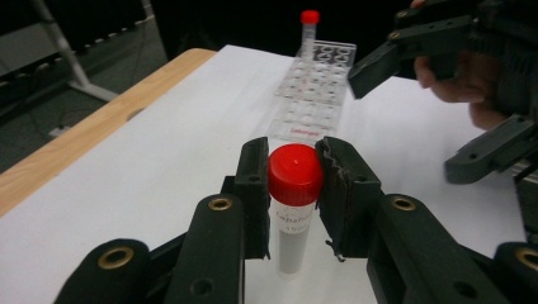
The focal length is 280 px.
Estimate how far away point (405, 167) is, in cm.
33.4
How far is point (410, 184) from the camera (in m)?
0.315
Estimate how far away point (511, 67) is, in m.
0.159
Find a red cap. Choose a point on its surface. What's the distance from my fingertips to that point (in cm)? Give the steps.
Where the fingertips would meet: at (292, 170), depth ≈ 11.4 cm
Red cap: at (296, 174), depth ≈ 8.4 cm
Forward = object depth - fingertip depth = 8.4 - 11.4 = -3.0 cm
Right of the fingertips ≈ -0.1 cm
Down from the fingertips ≈ -0.1 cm
Total distance = √(forward² + right² + down²) = √((-3.0)² + (-0.1)² + (-0.1)²) = 3.0 cm
